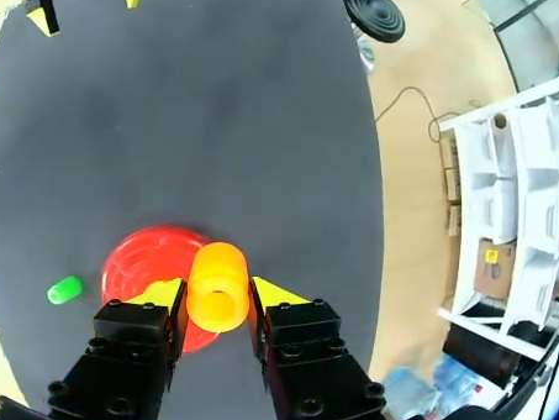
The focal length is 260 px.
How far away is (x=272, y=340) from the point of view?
79mm

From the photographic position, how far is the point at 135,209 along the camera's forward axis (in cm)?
28.7

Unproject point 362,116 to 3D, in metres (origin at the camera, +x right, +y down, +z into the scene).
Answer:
(0.124, -0.129, 0.347)

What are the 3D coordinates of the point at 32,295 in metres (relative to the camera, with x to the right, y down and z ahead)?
(-0.365, 0.149, 0.250)

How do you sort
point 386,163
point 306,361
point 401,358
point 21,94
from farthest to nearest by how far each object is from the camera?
point 401,358 > point 386,163 > point 21,94 > point 306,361

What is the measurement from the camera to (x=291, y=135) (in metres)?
0.33

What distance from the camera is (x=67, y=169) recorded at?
26.1 centimetres

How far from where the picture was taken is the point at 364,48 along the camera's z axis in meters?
1.15

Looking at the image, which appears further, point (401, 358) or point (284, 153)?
point (401, 358)

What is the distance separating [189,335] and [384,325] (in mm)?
1278

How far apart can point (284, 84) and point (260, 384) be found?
432 millimetres

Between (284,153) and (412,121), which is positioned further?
(412,121)

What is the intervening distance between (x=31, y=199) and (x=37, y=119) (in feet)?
0.41

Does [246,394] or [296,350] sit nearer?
[296,350]

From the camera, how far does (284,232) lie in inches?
12.94

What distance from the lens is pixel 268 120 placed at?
31.9 cm

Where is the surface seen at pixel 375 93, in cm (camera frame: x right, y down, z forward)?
(51.9, -57.3, 118.3)

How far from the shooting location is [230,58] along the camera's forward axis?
30.5 cm

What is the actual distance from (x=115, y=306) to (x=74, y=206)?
28.7cm

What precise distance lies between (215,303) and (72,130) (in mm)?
339

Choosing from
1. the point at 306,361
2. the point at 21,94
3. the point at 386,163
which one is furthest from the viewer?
the point at 386,163

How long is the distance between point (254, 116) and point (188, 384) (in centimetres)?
39.4

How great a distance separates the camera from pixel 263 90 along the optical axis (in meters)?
0.32
